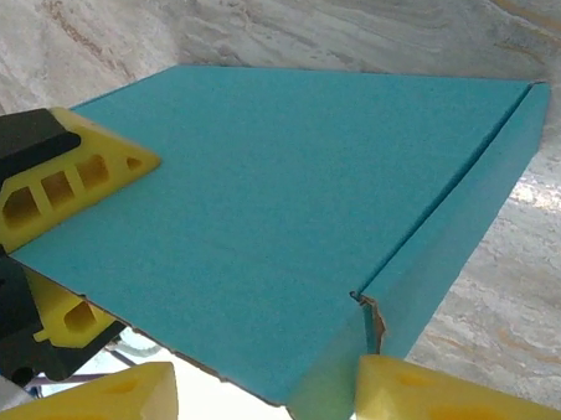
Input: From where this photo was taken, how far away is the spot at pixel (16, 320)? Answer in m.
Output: The depth is 0.147 m.
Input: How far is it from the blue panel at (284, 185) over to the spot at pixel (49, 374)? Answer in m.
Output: approx 0.097 m
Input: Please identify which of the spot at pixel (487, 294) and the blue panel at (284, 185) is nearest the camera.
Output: It looks like the blue panel at (284, 185) is nearer.
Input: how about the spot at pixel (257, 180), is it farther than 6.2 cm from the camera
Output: yes
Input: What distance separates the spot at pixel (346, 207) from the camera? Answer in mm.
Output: Roughly 124 mm from the viewpoint.
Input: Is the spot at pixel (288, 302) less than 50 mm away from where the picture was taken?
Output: no
